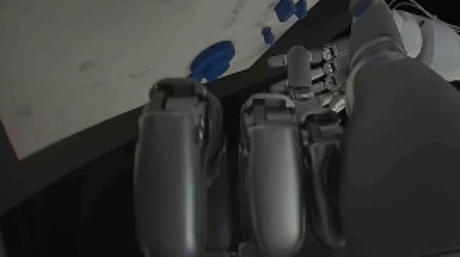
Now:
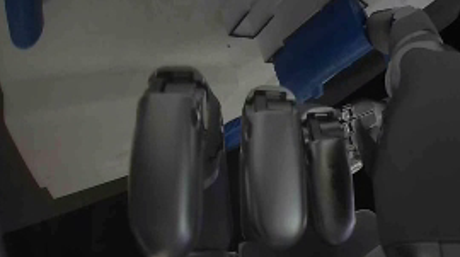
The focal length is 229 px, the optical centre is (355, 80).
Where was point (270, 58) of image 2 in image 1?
out of view
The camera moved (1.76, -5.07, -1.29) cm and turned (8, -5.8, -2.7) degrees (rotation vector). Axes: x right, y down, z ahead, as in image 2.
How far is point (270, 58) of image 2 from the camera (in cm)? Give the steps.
Match in image 1: out of view, so can't triangulate
Depth ≈ 14.2 cm
